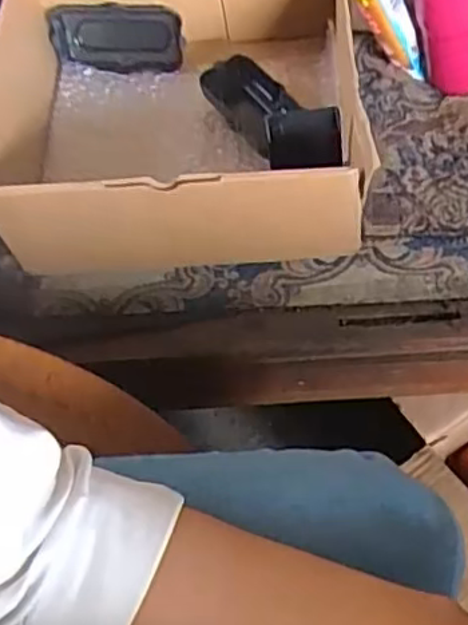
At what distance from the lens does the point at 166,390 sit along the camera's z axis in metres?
0.642

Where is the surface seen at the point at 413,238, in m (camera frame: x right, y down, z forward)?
(0.140, -0.057, 0.574)

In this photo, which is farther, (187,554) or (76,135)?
(76,135)

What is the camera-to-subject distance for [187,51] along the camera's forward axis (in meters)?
0.687

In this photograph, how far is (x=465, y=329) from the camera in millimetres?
578

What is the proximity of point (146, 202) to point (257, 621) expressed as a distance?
29.2 centimetres

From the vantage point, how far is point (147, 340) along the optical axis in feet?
1.999

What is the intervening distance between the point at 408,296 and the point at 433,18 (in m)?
0.222

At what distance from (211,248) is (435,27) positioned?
0.262m

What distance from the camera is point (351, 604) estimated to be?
31.6 cm

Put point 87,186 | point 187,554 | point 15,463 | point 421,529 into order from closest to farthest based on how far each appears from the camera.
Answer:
1. point 15,463
2. point 187,554
3. point 421,529
4. point 87,186

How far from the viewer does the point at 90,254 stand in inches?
22.28

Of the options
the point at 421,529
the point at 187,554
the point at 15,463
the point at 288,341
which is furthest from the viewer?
the point at 288,341

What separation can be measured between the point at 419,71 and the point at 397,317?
9.41 inches

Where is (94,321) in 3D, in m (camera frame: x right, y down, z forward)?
(-0.112, 0.009, 0.620)

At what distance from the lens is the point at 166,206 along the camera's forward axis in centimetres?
51.6

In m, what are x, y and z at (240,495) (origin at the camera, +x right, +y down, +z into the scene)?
(0.003, 0.098, 0.392)

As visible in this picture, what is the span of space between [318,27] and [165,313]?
0.282m

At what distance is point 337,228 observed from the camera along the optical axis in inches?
20.30

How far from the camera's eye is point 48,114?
2.264ft

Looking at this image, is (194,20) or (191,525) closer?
(191,525)

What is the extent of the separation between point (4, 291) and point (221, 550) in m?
0.353

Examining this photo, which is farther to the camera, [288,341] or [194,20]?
[194,20]
